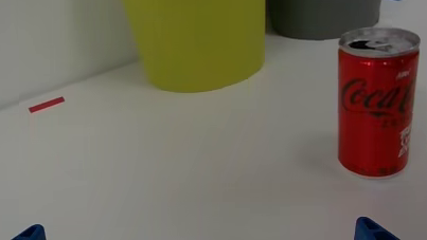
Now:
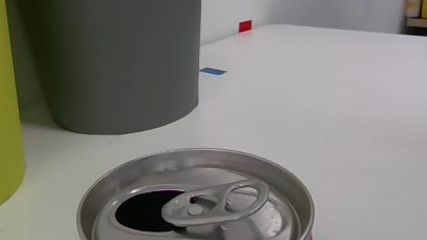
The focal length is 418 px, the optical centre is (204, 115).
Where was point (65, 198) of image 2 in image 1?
[291, 71]
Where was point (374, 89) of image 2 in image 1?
out of view
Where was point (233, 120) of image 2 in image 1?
hidden
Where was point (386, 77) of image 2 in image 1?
out of view
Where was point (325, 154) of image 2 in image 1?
out of view
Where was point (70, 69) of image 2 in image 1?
out of view
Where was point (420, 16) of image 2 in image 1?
out of view
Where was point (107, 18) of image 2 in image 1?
out of view
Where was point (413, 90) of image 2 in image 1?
out of view
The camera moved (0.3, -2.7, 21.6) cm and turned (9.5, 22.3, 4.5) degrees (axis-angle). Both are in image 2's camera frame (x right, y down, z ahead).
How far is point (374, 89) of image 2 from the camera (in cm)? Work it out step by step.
Same point in image 1: out of view, so can't triangulate
Depth by eye ≈ 46.9 cm
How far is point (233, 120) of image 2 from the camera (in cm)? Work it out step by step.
Same point in image 1: hidden, so can't triangulate
Depth by eye ≈ 40.6 cm
